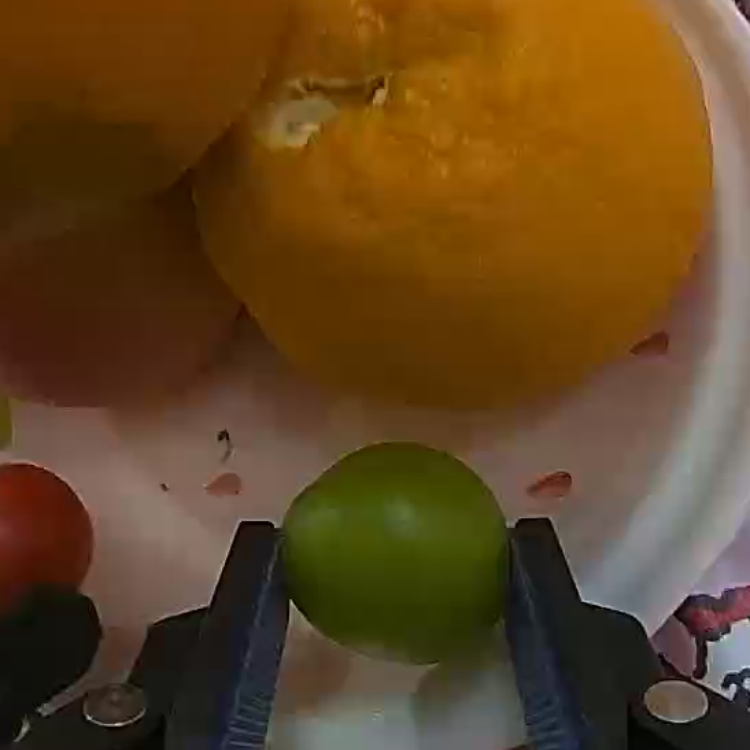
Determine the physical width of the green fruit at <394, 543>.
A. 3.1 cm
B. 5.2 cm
A
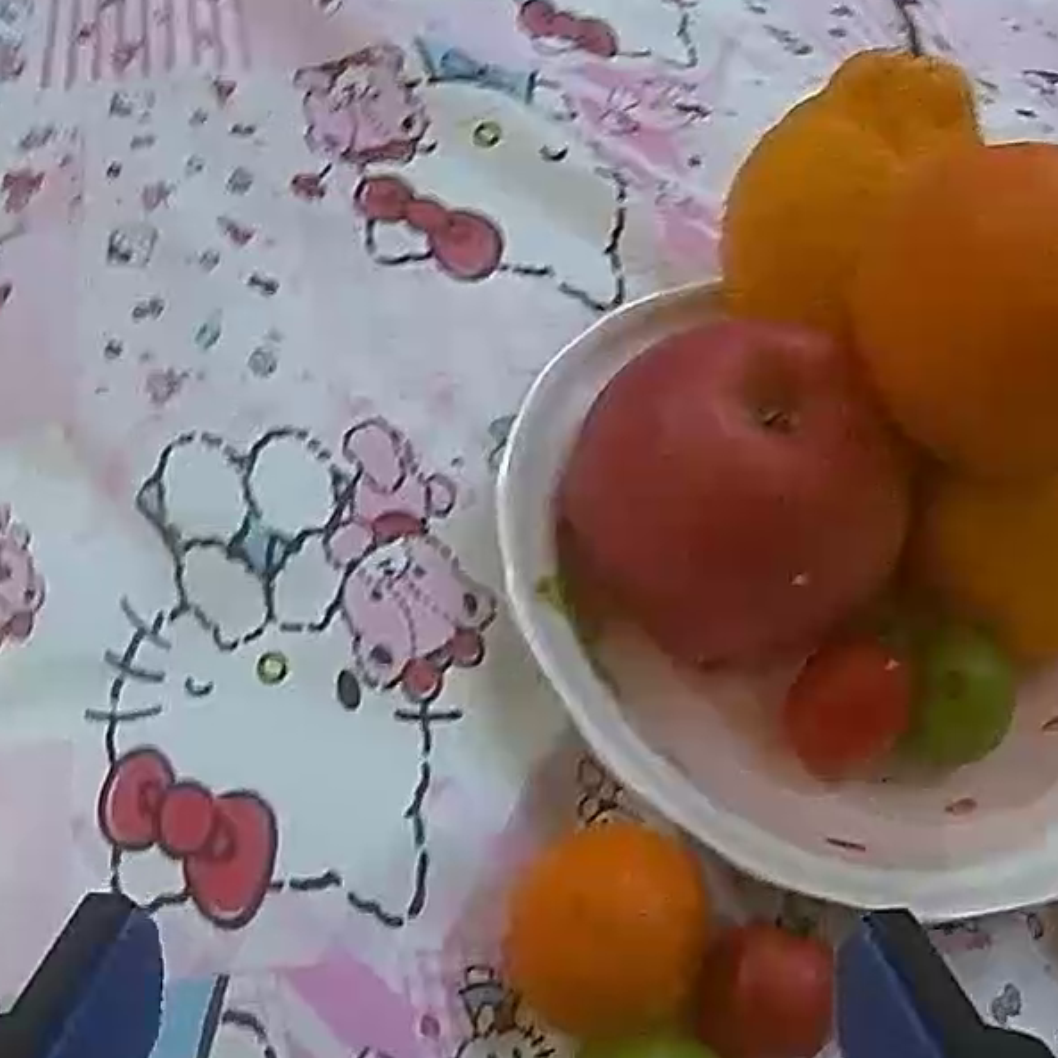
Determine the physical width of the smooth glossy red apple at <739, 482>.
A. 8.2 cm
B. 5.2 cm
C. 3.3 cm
A
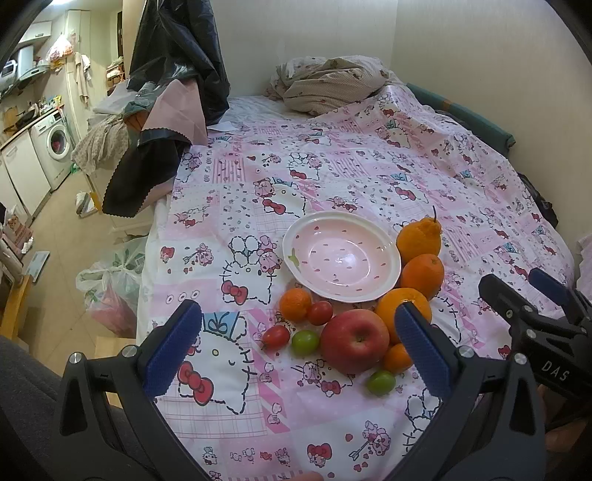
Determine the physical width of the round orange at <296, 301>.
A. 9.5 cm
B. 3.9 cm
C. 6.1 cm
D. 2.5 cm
B
